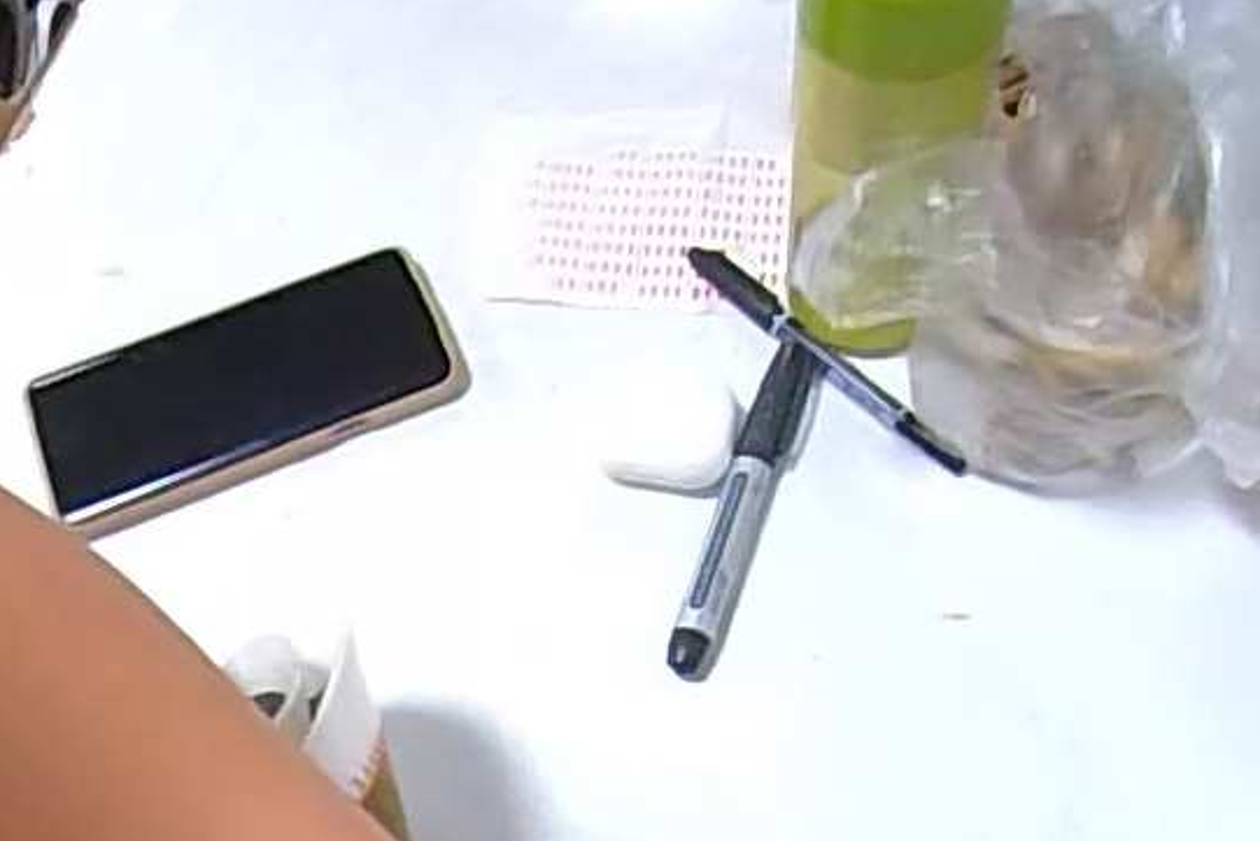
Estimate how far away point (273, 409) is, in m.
0.55
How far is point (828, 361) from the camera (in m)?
0.55
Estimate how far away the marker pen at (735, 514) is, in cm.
51.5
